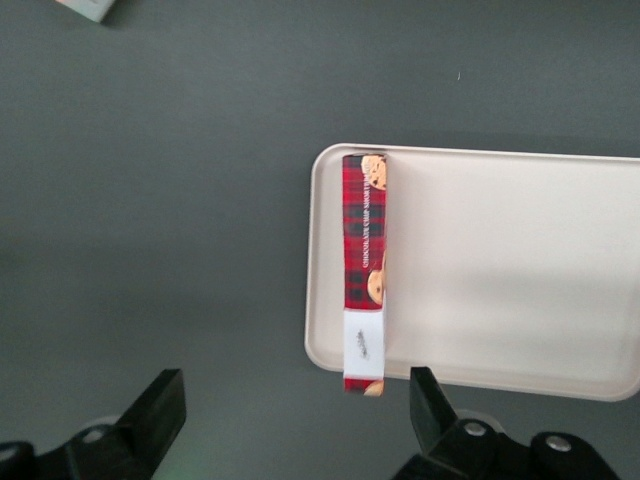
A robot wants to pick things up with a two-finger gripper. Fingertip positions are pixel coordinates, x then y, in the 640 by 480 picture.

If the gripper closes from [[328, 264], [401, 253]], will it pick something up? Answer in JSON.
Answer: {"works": true}

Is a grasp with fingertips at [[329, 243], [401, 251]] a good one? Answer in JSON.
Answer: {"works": true}

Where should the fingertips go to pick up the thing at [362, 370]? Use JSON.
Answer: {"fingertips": [[335, 278], [395, 279]]}

